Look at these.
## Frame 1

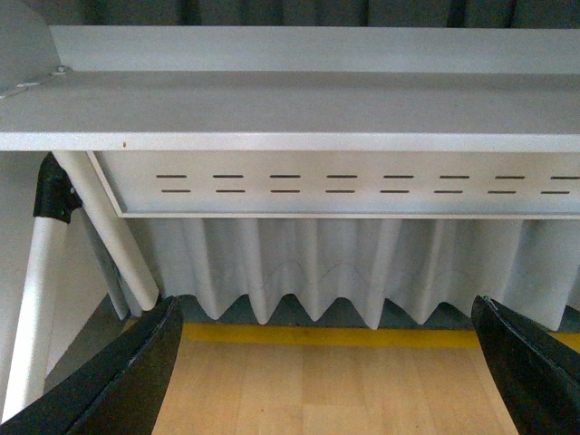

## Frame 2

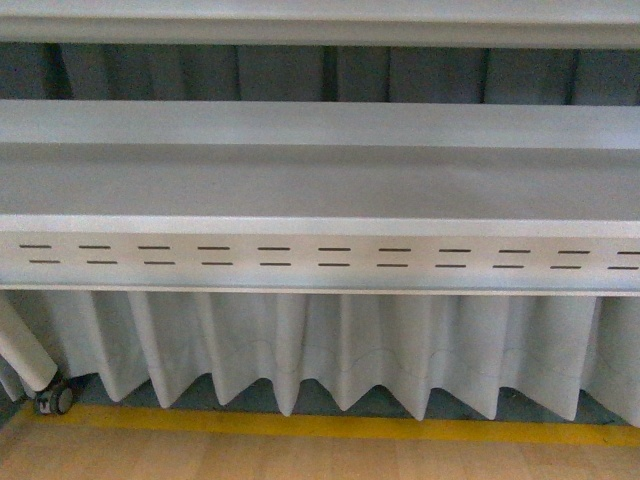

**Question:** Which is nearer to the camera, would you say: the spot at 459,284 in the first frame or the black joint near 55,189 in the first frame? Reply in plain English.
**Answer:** Between the spot at 459,284 in the first frame and the black joint near 55,189 in the first frame, the one that comes first in depth is the black joint near 55,189 in the first frame.

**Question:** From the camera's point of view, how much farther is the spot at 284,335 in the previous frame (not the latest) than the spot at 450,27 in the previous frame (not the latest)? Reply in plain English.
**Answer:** Relative to the spot at 450,27 in the previous frame (not the latest), the spot at 284,335 in the previous frame (not the latest) is further back by 27.6 cm.

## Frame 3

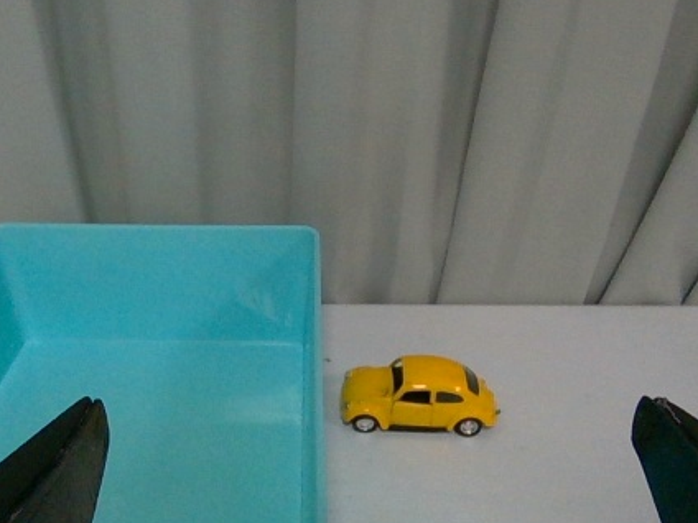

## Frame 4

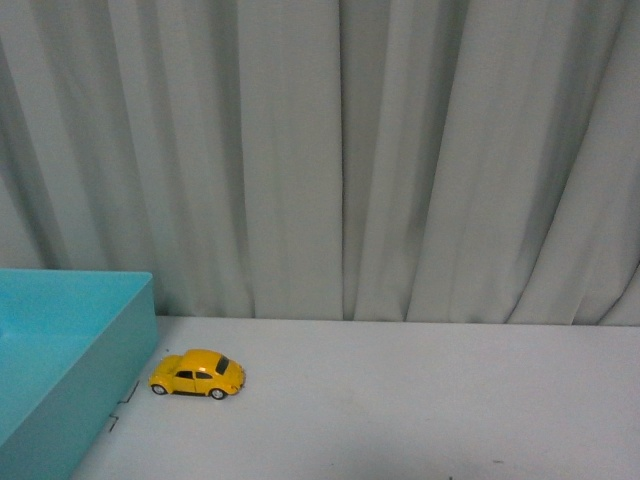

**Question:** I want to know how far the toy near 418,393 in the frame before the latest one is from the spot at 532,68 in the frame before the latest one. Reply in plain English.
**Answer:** Measured in 3D, the distance from the toy near 418,393 in the frame before the latest one to the spot at 532,68 in the frame before the latest one is 23.2 cm.

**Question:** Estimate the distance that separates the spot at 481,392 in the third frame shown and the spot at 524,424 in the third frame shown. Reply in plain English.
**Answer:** The vector from the spot at 481,392 in the third frame shown to the spot at 524,424 in the third frame shown has a length of 4.6 cm.

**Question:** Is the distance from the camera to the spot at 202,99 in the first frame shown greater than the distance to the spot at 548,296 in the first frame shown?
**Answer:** no

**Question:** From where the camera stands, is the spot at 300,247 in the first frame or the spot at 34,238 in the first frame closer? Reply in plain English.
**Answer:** Of the spot at 300,247 in the first frame and the spot at 34,238 in the first frame, the shallower in depth is the spot at 34,238 in the first frame.

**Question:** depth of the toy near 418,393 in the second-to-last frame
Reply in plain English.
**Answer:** Measured from the camera, the toy near 418,393 in the second-to-last frame is 43.2 cm away.

